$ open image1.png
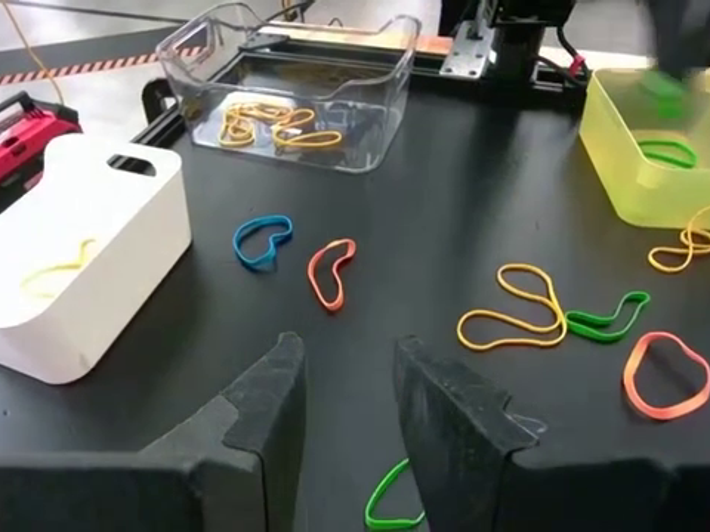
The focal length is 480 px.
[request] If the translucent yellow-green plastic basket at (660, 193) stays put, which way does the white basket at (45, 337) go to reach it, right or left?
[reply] right
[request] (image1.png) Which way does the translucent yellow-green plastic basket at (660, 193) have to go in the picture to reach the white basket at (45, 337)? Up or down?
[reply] down
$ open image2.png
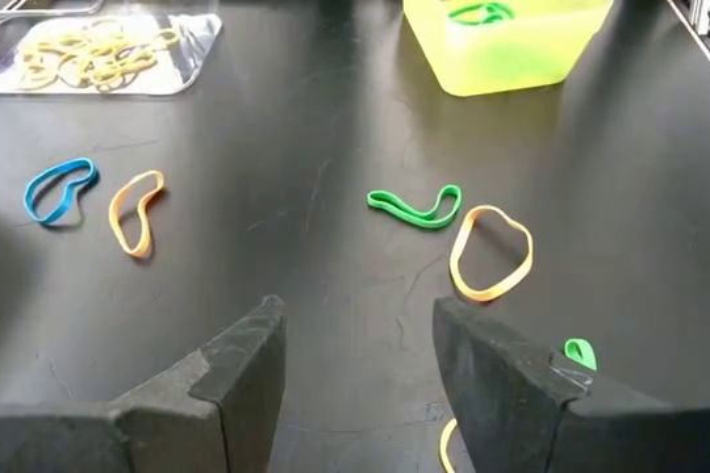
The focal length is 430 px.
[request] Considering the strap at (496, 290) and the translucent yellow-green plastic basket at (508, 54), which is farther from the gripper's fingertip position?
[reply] the translucent yellow-green plastic basket
